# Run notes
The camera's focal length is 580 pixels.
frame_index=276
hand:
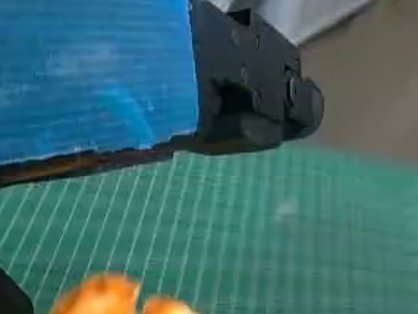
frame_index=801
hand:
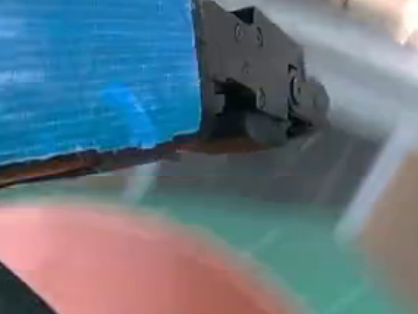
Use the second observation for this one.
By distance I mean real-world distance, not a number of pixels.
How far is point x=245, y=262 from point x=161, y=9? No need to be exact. roughly 38 cm
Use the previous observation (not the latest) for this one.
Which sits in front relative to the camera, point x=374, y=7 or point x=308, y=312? point x=308, y=312
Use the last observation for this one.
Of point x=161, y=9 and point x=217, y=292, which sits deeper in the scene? point x=217, y=292
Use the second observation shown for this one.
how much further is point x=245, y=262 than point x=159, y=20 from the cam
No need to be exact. roughly 36 cm
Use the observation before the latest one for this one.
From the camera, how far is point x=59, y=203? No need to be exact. roughly 33 cm
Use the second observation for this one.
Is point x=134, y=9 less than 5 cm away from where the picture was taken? no
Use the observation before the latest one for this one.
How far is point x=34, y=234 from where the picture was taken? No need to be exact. roughly 31 cm
